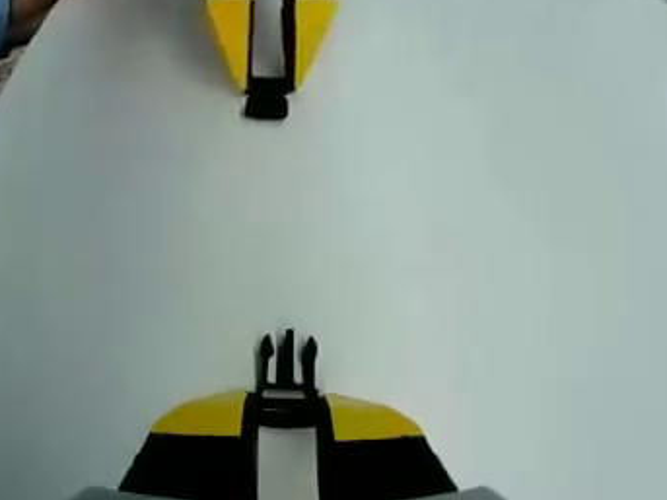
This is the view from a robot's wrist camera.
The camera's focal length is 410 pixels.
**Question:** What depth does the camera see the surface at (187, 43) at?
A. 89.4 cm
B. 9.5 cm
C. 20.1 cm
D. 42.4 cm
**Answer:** C

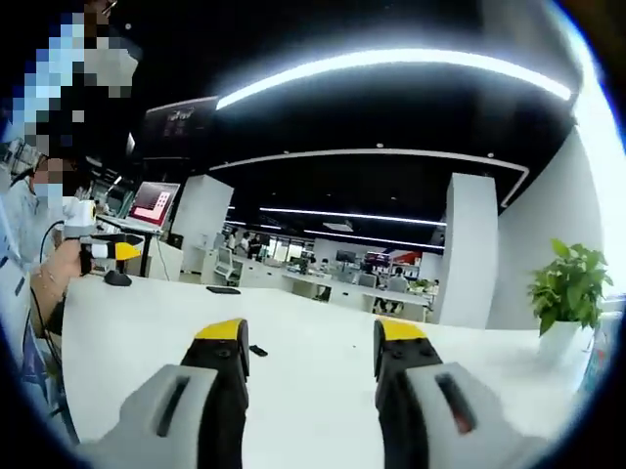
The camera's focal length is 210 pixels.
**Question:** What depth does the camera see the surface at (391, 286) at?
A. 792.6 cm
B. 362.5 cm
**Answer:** B

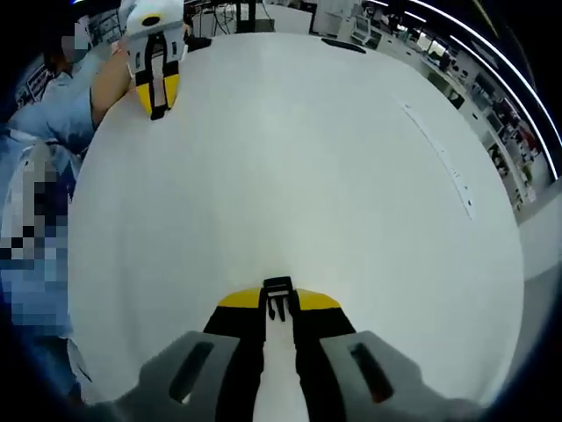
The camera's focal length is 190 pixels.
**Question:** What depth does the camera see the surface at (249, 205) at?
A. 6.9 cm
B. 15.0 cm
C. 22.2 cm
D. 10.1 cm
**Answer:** B

